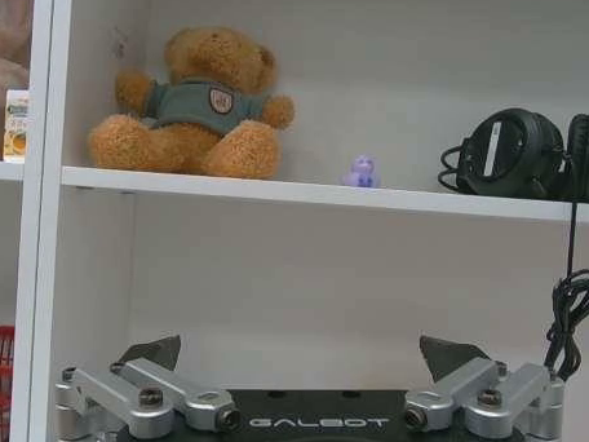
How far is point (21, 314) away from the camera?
498 millimetres

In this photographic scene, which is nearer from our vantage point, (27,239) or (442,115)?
(27,239)

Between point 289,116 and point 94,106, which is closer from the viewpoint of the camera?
point 94,106

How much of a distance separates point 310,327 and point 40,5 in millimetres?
518

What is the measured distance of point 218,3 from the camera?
2.381ft

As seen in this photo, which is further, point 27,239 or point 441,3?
point 441,3

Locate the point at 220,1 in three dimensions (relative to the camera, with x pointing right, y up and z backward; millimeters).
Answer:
(-107, 314, -726)

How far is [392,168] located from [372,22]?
0.208 m

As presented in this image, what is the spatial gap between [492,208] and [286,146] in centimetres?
32.4

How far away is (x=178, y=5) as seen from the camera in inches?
28.60

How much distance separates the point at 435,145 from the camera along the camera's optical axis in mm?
724

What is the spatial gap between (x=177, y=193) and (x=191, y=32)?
0.240 meters

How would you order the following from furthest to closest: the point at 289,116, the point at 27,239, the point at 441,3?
the point at 441,3 > the point at 289,116 > the point at 27,239

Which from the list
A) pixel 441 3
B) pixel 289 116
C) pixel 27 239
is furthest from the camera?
pixel 441 3

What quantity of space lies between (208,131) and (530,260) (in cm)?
47.9

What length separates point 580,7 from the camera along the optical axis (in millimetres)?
716

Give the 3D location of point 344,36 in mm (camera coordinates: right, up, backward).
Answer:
(70, 261, -724)

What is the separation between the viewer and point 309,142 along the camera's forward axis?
0.726 m

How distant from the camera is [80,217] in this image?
0.548 m

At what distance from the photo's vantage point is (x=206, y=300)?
0.736 meters

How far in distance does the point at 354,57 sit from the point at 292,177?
191mm

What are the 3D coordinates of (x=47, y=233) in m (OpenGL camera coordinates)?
(-0.248, -0.012, -0.497)

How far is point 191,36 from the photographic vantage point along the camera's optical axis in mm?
625
